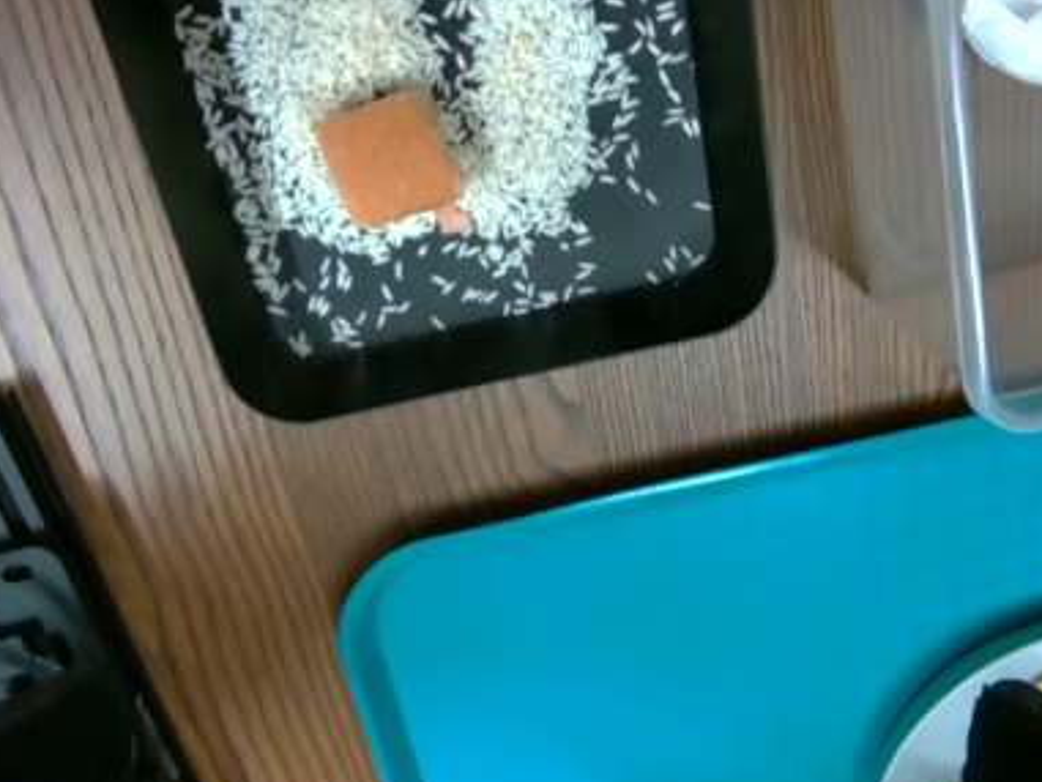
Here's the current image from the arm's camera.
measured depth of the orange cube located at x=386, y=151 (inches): 11.1
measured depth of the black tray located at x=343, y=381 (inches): 12.8
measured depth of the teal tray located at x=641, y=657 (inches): 15.5
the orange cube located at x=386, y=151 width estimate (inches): 1.4
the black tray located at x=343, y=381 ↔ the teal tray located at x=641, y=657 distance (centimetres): 18.1
